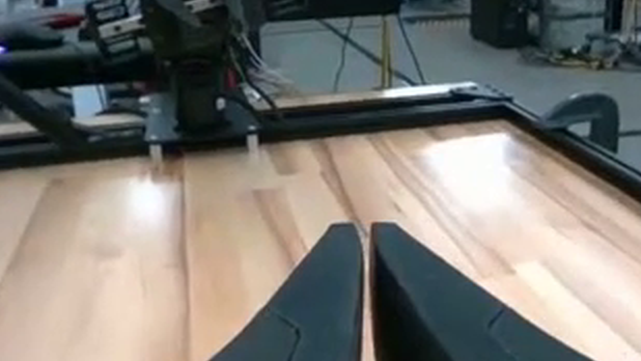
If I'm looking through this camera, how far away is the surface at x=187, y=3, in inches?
About 22 in from the camera.
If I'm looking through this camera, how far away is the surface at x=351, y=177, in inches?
About 26 in from the camera.
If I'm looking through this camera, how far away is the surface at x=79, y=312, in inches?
About 18 in from the camera.
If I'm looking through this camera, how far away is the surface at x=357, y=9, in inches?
About 42 in from the camera.
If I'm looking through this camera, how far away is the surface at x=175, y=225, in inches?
About 23 in from the camera.
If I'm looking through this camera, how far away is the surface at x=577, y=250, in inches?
About 20 in from the camera.
